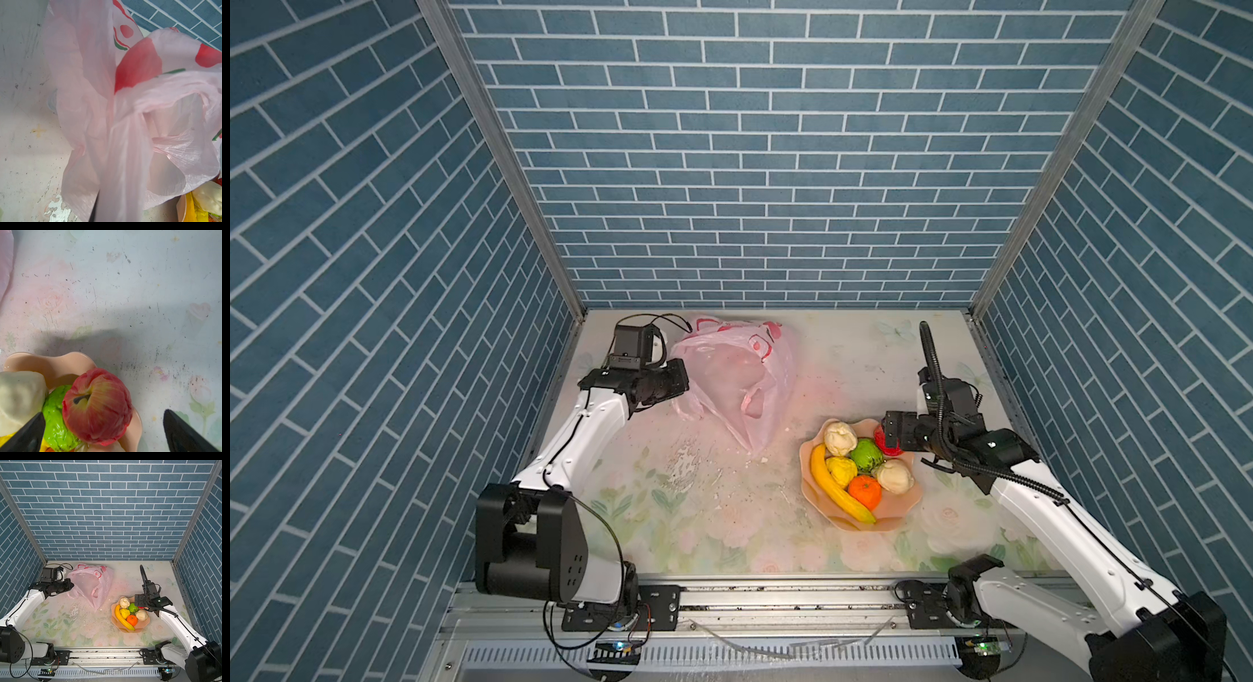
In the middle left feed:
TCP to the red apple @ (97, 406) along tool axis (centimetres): 1.0
